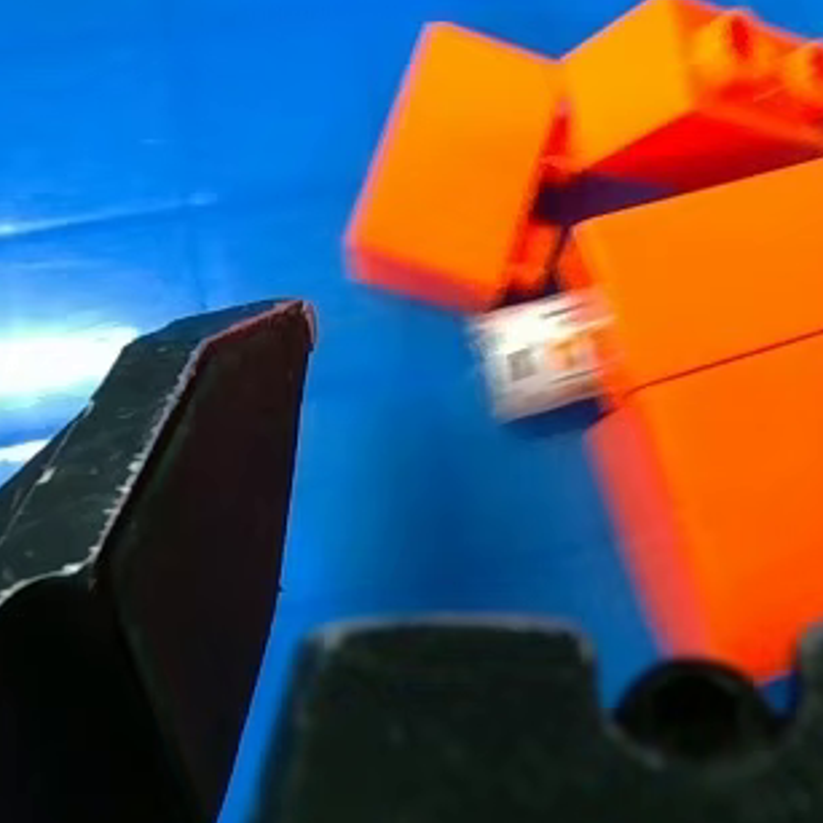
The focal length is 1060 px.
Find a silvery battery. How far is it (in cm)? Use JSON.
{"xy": [537, 349], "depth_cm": 12.3}
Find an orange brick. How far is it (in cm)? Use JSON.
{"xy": [435, 234], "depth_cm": 12.5}
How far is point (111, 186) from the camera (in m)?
0.139
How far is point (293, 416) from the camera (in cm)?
10.1
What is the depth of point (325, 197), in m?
0.143
